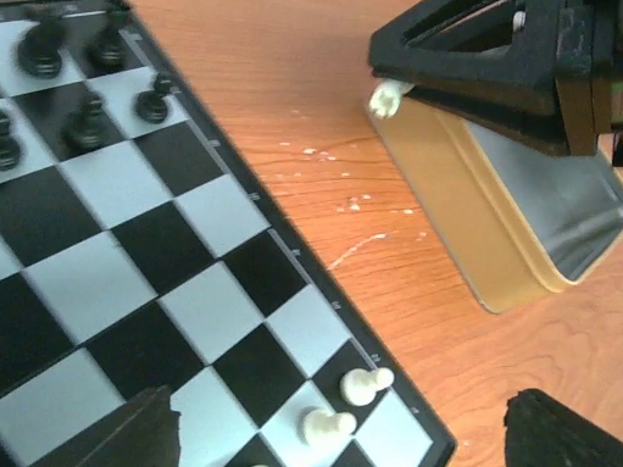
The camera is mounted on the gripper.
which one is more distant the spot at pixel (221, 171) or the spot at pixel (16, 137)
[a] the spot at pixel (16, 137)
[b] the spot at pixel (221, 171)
b

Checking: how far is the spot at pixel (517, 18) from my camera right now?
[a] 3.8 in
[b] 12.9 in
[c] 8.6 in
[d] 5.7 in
d

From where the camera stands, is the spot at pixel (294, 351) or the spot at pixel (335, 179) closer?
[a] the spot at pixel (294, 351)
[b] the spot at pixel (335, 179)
a

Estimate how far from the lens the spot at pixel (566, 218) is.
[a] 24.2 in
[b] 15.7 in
b

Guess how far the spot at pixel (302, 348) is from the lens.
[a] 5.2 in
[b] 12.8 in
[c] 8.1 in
c

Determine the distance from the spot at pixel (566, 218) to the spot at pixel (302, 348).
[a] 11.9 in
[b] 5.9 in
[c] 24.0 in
a

